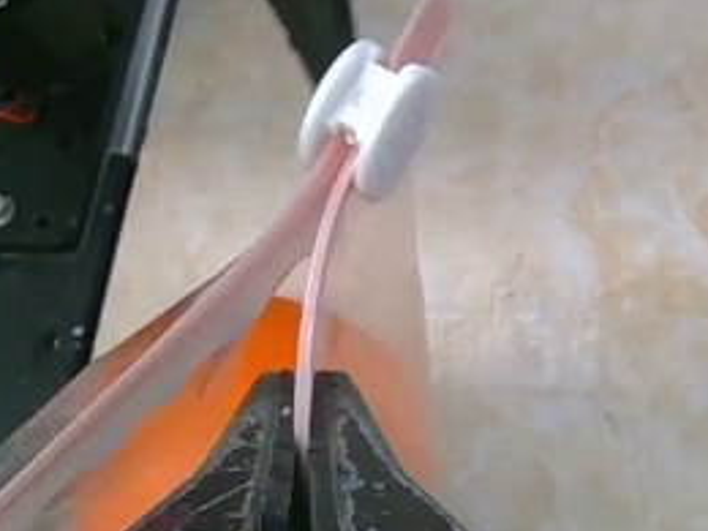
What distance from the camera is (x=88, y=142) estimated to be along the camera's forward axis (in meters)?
0.502

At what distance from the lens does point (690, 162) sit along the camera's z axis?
1.482 feet

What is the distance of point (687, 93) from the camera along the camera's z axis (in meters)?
0.465

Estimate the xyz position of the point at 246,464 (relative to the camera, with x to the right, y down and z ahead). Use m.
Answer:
(-0.010, 0.019, 0.111)

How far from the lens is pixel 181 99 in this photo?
0.515m

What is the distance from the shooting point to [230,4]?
21.04 inches

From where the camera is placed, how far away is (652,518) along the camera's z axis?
0.395 metres

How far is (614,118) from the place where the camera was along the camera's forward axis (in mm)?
468

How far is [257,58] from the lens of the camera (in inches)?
20.36

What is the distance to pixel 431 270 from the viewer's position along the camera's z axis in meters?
0.452

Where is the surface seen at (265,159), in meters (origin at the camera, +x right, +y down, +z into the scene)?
(-0.037, -0.044, 0.492)
